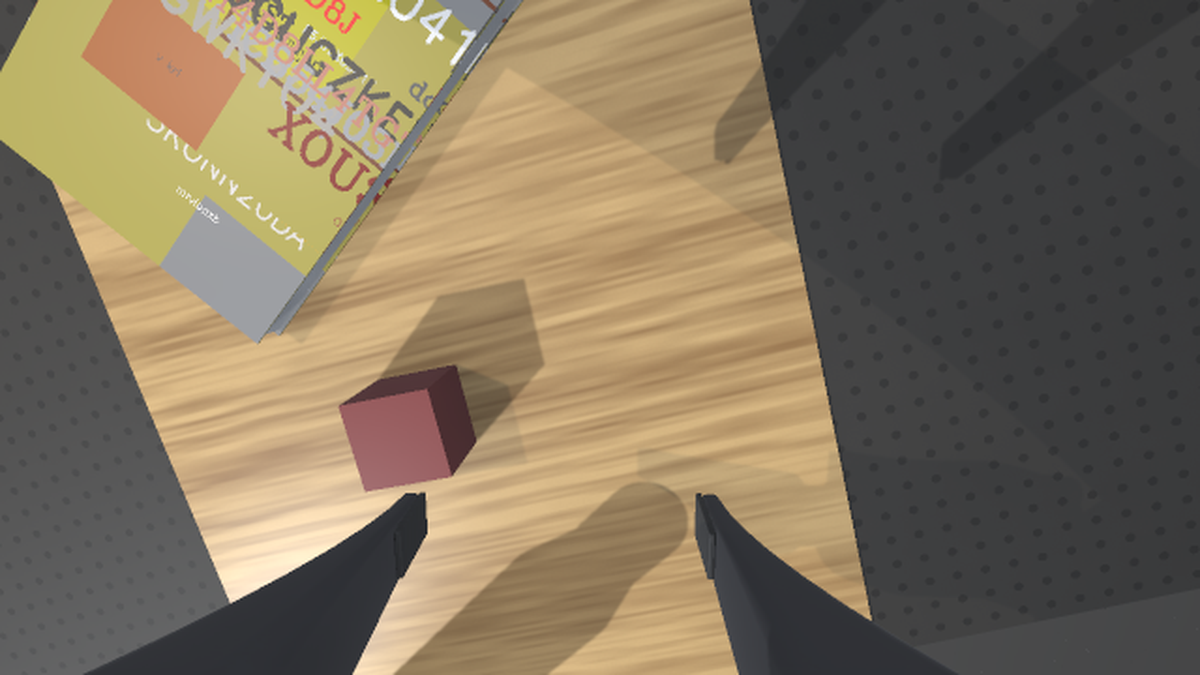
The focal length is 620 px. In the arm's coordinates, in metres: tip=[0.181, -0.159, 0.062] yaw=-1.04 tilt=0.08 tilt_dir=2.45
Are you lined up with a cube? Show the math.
Cube: pixel (409, 428)
Spot straight below the gripper: (591, 405)
Gap right in the picture ≈ -0.061 m
Gap up in the picture ≈ 0.001 m
Picture right, in the arm's axes = (cos(yaw), sin(yaw)) = (cos(-1.04), sin(-1.04)) = (0.506, -0.862)
Picture up, in the arm's axes = (-sin(yaw), cos(yaw)) = (0.862, 0.506)
Move = gap right × picture right + gap up × picture up = -0.061 × (0.506, -0.862) + 0.001 × (0.862, 0.506) = (-0.030, 0.053) m
New position = tip + move = (0.181, -0.159) + (-0.030, 0.053) = (0.151, -0.106) m
Length of the move = √((-0.030)² + 0.053²) = 0.061 m
Lined up (within 0.02 m)? 0.061 ≥ 0.02, so no
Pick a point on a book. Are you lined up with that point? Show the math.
Book: pixel (237, 126)
Spot straight below the gripper: (591, 405)
Gap right in the picture ≈ -0.123 m
Gap up in the picture ≈ 0.103 m
Picture right, in the arm's axes = (cos(yaw), sin(yaw)) = (cos(-1.04), sin(-1.04)) = (0.506, -0.862)
Picture up, in the arm's axes = (-sin(yaw), cos(yaw)) = (0.862, 0.506)
Move = gap right × picture right + gap up × picture up = -0.123 × (0.506, -0.862) + 0.103 × (0.862, 0.506) = (0.027, 0.158) m
New position = tip + move = (0.181, -0.159) + (0.027, 0.158) = (0.208, -0.001) m
Length of the move = √(0.027² + 0.158²) = 0.160 m
Lined up (within 0.02 m)? 0.160 ≥ 0.02, so no
